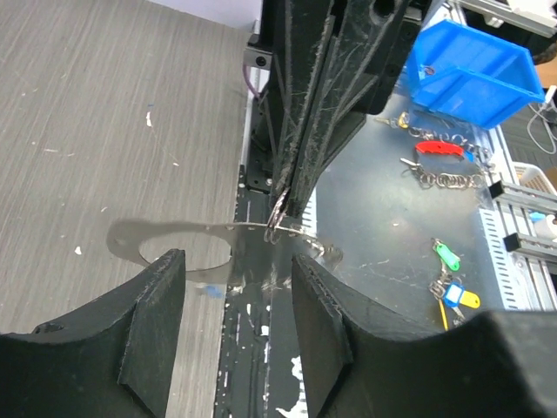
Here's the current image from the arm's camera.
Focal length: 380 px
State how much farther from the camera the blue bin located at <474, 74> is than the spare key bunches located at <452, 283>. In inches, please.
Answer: 4.5 inches
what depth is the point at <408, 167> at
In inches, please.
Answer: 28.4 inches
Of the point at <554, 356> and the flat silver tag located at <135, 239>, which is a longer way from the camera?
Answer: the flat silver tag located at <135, 239>
